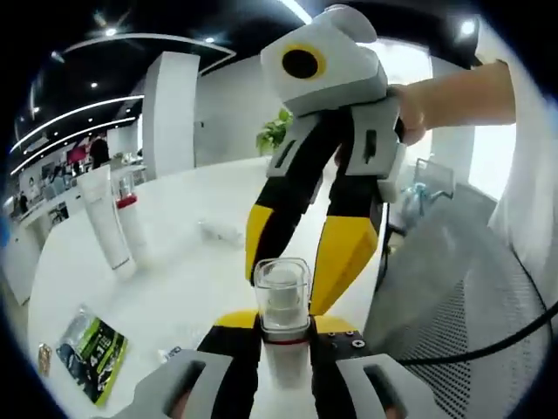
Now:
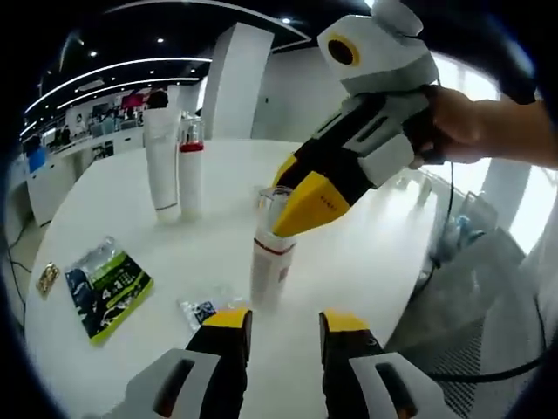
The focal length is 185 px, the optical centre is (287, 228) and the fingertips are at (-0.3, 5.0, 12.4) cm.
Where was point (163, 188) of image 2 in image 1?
[112, 247]
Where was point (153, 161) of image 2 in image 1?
[96, 224]
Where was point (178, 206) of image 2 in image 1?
[131, 260]
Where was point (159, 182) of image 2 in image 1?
[107, 243]
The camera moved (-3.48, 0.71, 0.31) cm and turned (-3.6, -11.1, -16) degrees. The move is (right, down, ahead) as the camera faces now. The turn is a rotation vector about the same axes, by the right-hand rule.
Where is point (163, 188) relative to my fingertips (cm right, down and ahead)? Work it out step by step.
Same point in image 1: (112, 247)
Lens distortion: too large to triangulate
Depth by eye ≈ 22.7 cm
Right of the camera ≈ -18.6 cm
Down from the camera ≈ -6.0 cm
From the fingertips = (right, down, depth) − fingertips = (-18.6, -6.0, 22.7) − (-0.3, 5.0, 12.4) = (-18.3, -11.0, 10.3) cm
Between the fingers? no
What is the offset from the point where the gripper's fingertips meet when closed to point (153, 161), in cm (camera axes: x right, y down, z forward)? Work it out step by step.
Same point in image 1: (96, 224)
Lens distortion: too large to triangulate
Depth by eye ≈ 19.4 cm
Right of the camera ≈ -18.7 cm
Down from the camera ≈ -9.4 cm
From the fingertips = (right, down, depth) − fingertips = (-18.7, -9.4, 19.4) − (-0.3, 5.0, 12.4) = (-18.4, -14.4, 7.0) cm
Between the fingers? no
